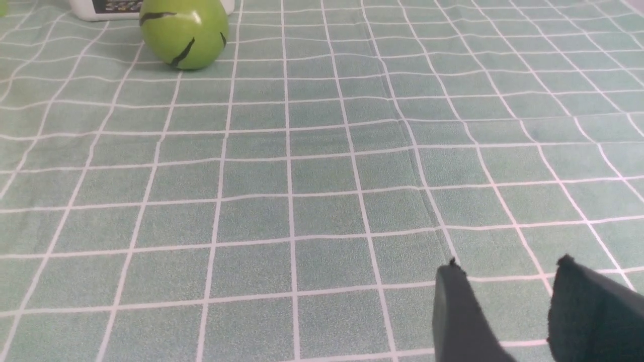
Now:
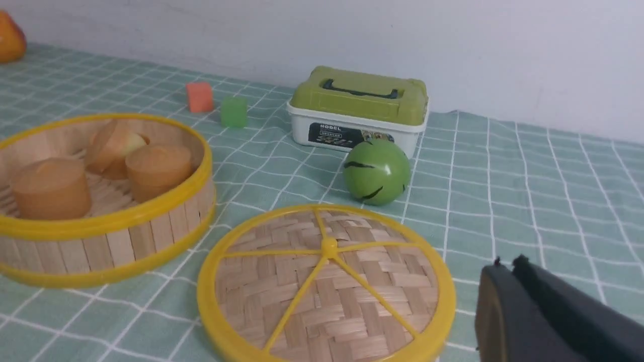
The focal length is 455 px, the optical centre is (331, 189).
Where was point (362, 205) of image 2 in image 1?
[180, 74]
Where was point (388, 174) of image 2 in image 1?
[198, 21]
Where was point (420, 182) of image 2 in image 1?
[248, 35]
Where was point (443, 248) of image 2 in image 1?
[284, 101]
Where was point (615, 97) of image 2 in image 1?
out of view
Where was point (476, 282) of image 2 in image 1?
[326, 126]
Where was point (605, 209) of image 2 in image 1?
[445, 25]
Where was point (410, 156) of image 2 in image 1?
[230, 8]
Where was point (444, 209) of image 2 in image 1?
[280, 59]
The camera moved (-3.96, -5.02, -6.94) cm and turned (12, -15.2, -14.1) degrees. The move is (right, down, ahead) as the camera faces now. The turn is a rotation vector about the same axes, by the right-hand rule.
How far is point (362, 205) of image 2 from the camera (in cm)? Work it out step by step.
Same point in image 1: (180, 74)
Lens distortion: small
With the camera's turn undone = (180, 74) rotated by (-12, 15.2, 14.1) degrees = (326, 158)
Parallax in y = 158 − 205 = -47 px
Pixels from centre = 158 − 189 = -31 px
Depth = (focal length × move down − pixels from centre × move ahead) / parallax = (455 × (-5.02) − (-31) × (-6.94)) / (-47) = (-2284.1 − 215.14) / (-47) = -2499.24 / (-47) = 53.2 cm
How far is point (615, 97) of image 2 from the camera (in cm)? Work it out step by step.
Same point in image 1: out of view, so can't triangulate
Estimated depth ≈ 71.0 cm
